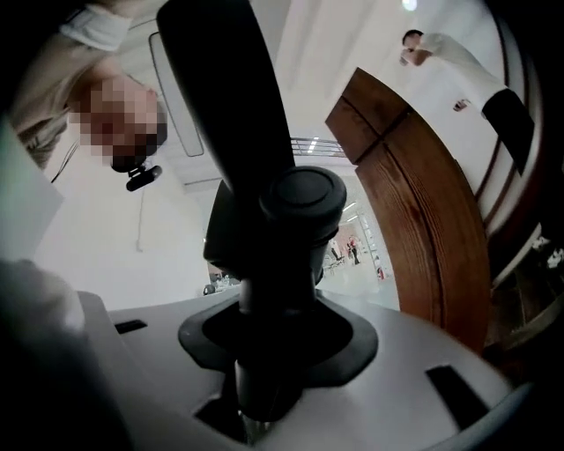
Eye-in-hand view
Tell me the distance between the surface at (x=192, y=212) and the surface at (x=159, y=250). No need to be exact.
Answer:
152 centimeters.
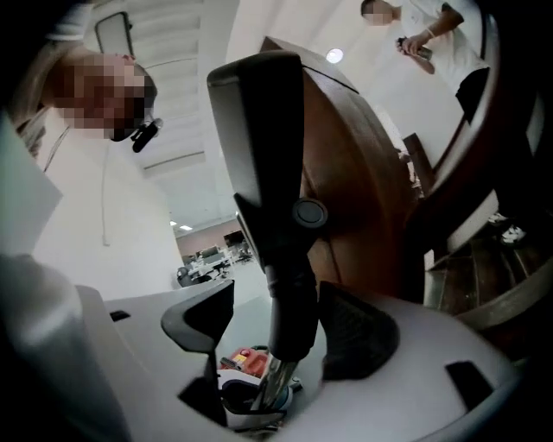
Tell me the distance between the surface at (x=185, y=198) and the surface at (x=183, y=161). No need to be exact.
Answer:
179 centimeters.
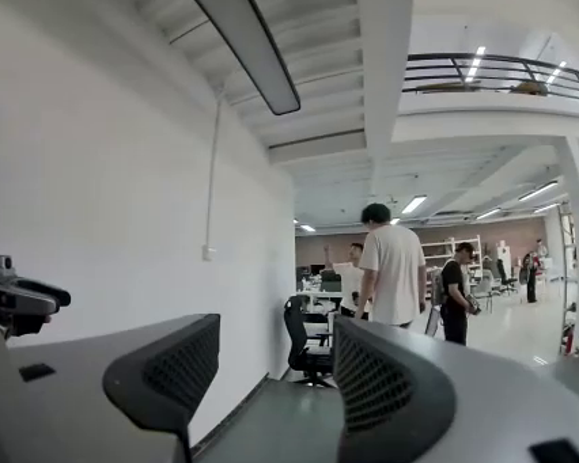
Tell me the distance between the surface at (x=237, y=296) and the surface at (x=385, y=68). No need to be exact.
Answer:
197 centimeters.
